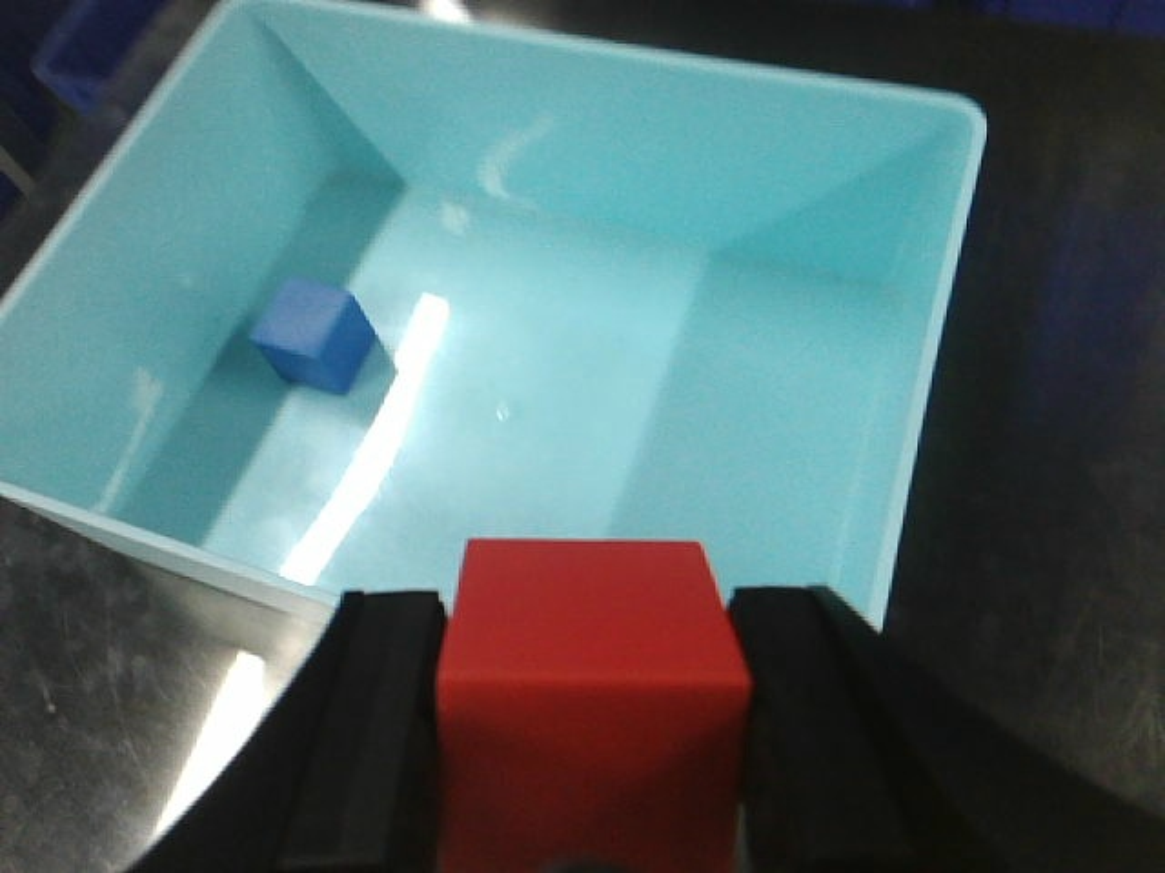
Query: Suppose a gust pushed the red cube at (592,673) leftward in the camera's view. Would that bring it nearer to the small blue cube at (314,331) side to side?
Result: yes
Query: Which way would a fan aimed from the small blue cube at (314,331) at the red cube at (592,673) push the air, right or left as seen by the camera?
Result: right
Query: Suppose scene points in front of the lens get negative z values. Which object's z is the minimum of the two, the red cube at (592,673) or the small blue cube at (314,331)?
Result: the small blue cube
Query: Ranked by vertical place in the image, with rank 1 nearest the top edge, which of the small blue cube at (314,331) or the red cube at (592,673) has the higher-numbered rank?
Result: the red cube
